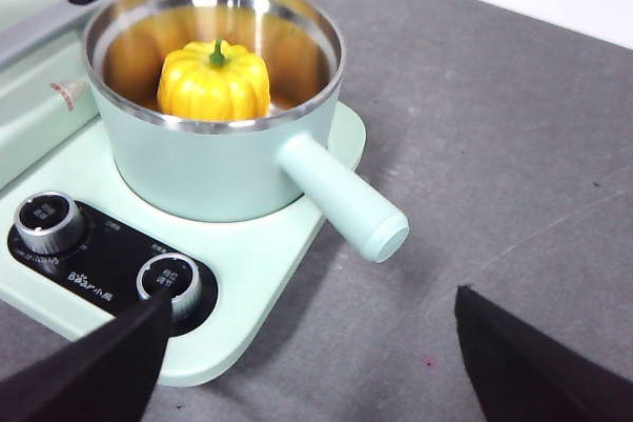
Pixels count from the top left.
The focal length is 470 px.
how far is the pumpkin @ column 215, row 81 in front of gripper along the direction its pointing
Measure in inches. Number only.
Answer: 8.8
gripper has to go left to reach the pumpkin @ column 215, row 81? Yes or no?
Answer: yes
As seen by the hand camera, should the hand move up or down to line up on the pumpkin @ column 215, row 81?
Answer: up
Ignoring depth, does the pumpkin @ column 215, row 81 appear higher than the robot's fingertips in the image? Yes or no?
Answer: yes
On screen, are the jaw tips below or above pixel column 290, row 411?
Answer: above
